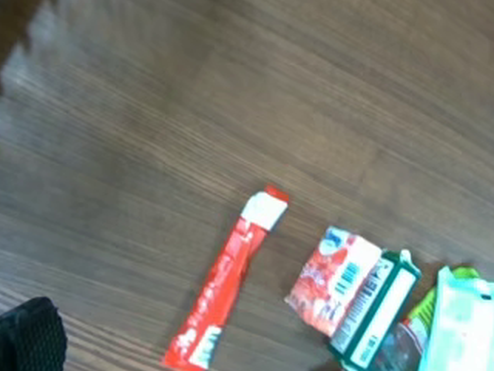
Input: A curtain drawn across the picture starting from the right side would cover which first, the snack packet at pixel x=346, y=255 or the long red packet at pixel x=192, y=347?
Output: the snack packet
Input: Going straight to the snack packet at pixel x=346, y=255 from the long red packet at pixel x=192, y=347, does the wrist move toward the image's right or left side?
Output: right
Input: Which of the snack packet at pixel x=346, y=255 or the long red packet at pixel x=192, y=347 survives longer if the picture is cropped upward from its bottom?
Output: the snack packet
